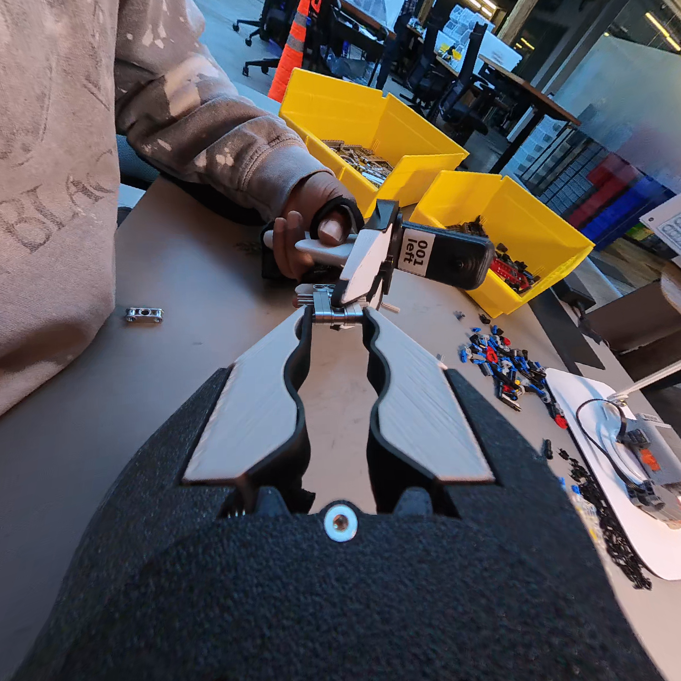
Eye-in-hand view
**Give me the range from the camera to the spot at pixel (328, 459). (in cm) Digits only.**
20.7

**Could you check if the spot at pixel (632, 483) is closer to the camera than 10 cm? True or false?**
False.

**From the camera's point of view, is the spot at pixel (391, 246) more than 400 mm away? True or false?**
False.

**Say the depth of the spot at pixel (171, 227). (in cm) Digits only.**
27.6

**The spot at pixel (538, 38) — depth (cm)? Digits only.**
487.9

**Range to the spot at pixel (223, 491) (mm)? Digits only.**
60

